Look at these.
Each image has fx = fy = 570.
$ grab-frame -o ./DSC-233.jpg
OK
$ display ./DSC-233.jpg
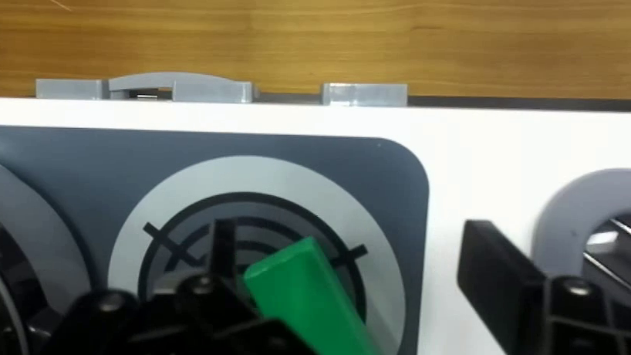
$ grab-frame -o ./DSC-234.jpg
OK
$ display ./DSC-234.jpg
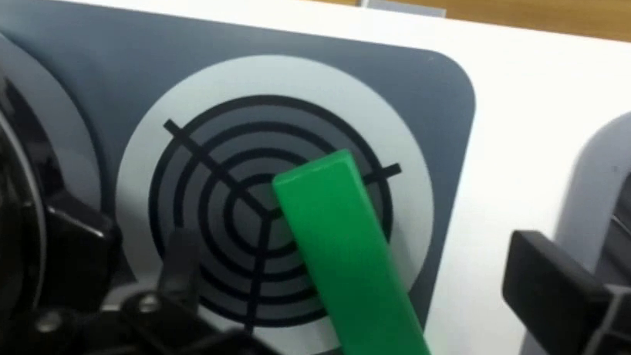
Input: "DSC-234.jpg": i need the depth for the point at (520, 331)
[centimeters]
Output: About 22.3 centimetres
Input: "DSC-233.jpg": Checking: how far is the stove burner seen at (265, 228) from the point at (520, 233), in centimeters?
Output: About 9.1 centimetres
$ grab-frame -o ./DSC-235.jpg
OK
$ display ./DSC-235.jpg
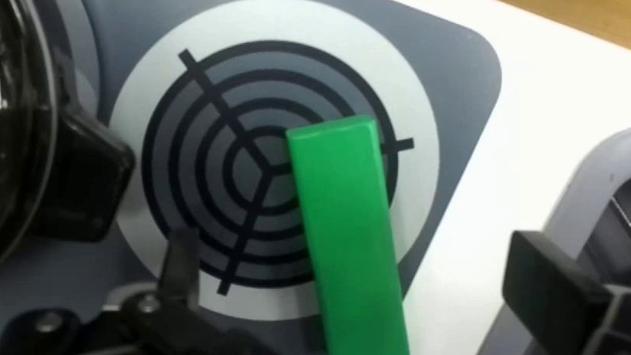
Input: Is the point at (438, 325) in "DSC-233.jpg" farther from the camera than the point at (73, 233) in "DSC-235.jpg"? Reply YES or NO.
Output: YES
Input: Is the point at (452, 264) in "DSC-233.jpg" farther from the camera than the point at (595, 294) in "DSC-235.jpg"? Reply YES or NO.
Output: YES
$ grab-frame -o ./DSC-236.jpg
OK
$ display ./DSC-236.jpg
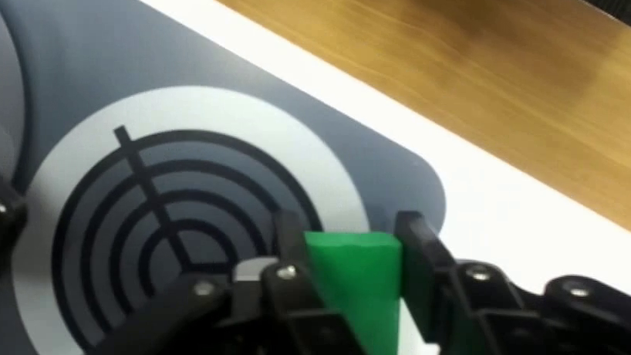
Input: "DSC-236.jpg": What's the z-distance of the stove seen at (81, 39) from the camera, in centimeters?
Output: About 17.1 centimetres
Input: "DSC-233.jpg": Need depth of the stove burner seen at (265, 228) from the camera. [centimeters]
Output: About 21.6 centimetres
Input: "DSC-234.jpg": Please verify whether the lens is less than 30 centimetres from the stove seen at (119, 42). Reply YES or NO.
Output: YES
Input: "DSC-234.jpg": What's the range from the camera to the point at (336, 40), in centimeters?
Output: About 19.5 centimetres
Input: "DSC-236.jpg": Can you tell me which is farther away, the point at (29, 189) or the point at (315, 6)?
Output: The point at (315, 6)
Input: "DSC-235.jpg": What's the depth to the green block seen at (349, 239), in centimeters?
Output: About 19.3 centimetres
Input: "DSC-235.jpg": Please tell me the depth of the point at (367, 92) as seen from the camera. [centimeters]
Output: About 19.7 centimetres
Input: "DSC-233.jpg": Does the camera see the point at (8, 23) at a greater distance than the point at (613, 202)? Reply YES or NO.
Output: YES
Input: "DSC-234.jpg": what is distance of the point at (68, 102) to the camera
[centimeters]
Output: About 19.3 centimetres
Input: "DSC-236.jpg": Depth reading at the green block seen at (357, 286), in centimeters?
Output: About 16.3 centimetres
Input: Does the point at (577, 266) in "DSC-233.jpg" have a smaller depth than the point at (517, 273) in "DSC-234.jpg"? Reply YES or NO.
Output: NO
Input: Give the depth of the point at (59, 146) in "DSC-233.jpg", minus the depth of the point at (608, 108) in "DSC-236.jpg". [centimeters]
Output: -52.1 centimetres
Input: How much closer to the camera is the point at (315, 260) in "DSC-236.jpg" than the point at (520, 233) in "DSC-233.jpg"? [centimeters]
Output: 4.9 centimetres
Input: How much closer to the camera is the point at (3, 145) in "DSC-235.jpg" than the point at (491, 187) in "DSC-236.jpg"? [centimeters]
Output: 6.0 centimetres
